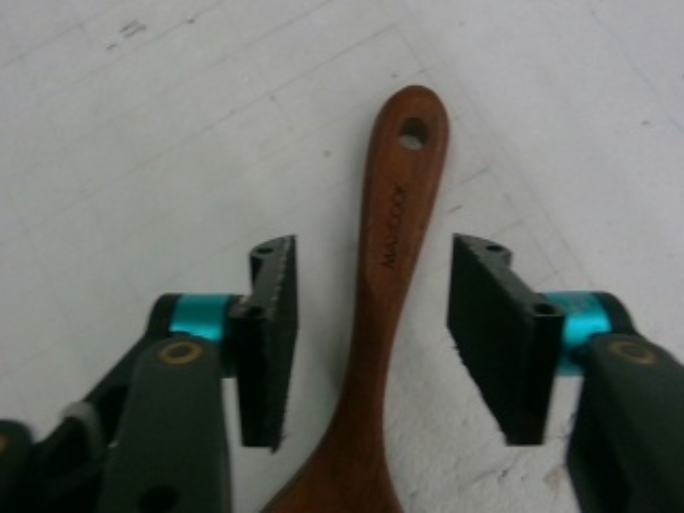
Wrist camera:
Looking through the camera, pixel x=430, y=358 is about 14.0 cm away.
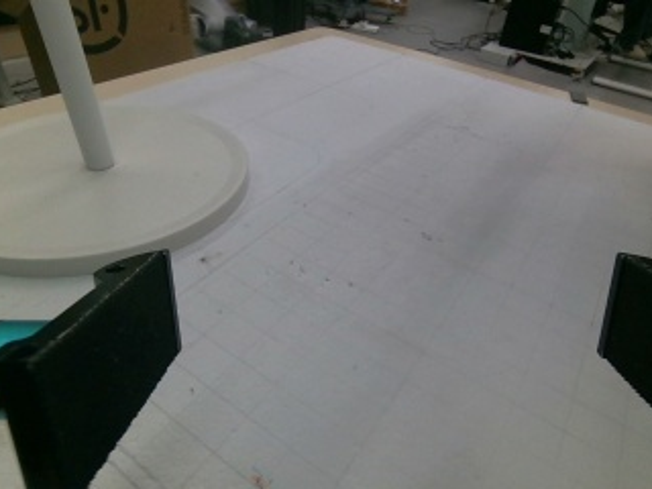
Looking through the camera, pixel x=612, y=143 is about 47.6 cm away.
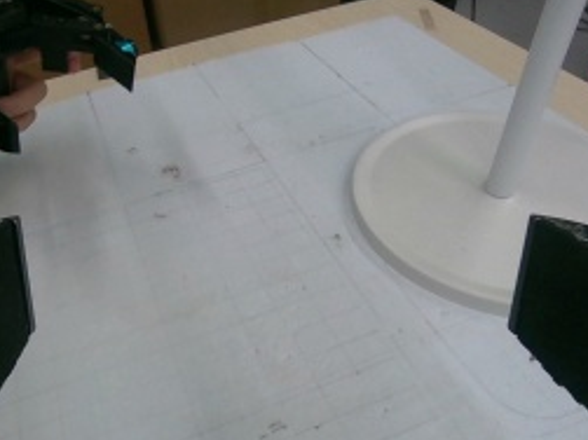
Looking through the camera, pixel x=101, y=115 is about 49.6 cm away.
